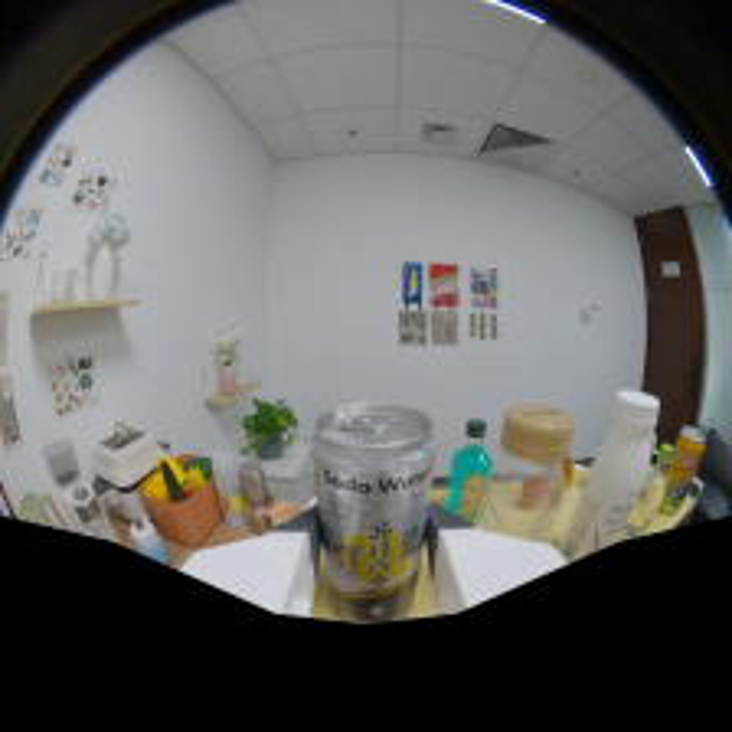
The depth of the surface at (406, 478) is 0.3 ft.
Measured in 3D, the distance from the surface at (289, 292) to the surface at (318, 348) is 1.5 ft.
In this image, the depth of the surface at (416, 488) is roughly 0.4 ft.
The distance from the camera to the surface at (344, 187) is 5.7 ft.
The surface at (576, 423) has a depth from the camera of 6.3 ft.
The depth of the surface at (289, 292) is 6.2 ft.
The segment joining the surface at (436, 390) and the surface at (416, 488) has a length of 6.3 ft.
